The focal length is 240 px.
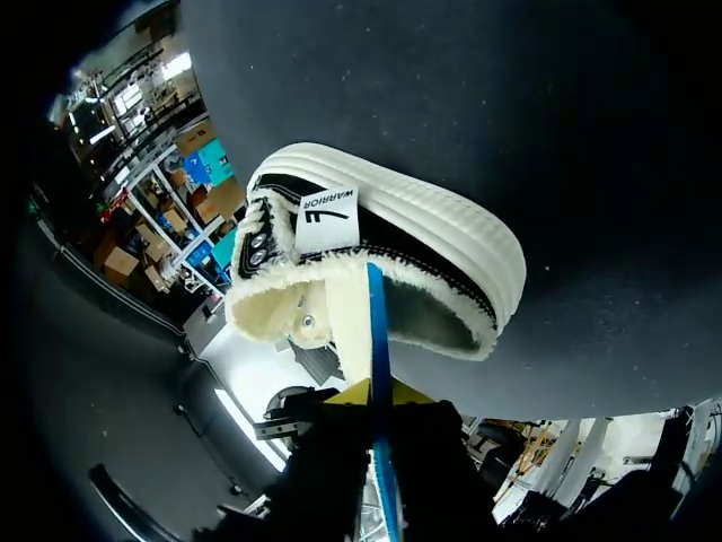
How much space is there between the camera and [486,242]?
0.095 metres

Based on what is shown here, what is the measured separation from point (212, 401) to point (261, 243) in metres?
3.802

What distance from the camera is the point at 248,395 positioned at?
9.324ft

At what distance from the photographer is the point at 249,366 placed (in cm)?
299.6

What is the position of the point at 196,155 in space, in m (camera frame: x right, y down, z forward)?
(-0.983, -0.726, 0.858)

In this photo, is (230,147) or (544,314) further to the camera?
(230,147)

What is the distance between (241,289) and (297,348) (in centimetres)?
311.2

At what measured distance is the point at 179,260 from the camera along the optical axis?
6.605 ft

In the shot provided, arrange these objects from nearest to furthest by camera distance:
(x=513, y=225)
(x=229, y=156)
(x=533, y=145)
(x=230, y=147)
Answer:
(x=533, y=145) → (x=513, y=225) → (x=230, y=147) → (x=229, y=156)

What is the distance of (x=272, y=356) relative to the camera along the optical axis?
3066mm

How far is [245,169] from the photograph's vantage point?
1.068 ft

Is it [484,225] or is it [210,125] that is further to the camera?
[210,125]

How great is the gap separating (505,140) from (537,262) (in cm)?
6.1

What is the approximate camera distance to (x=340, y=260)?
10.0cm

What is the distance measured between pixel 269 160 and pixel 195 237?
2.838m

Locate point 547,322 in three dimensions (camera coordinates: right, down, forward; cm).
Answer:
(10.4, 2.1, 11.6)

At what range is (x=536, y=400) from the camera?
0.610 feet

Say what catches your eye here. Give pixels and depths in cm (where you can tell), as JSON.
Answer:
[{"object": "table", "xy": [451, 90], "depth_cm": 6.6}, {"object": "thin blue-edged insole", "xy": [351, 309]}, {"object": "shoe", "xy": [429, 226], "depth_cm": 10.0}]
